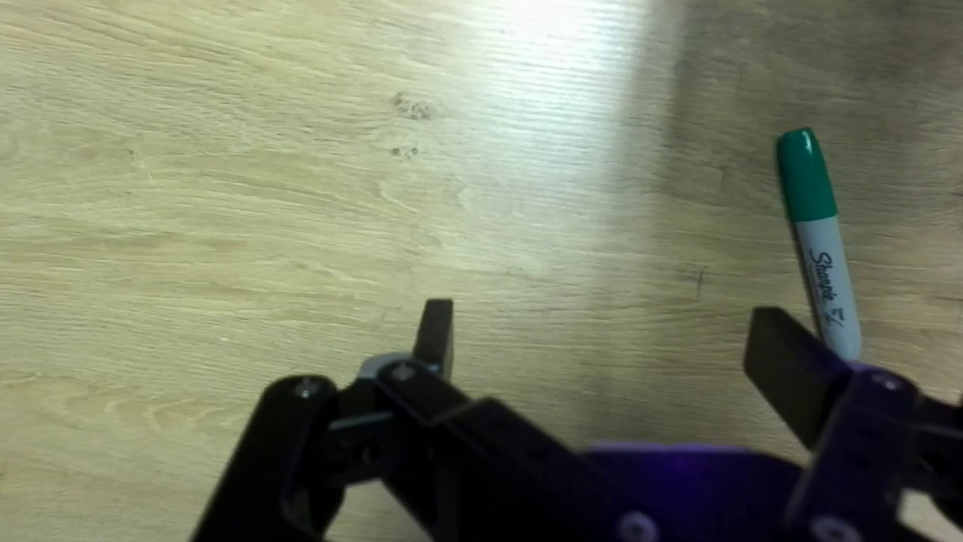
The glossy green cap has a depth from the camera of 30cm.
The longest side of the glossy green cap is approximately 5cm.
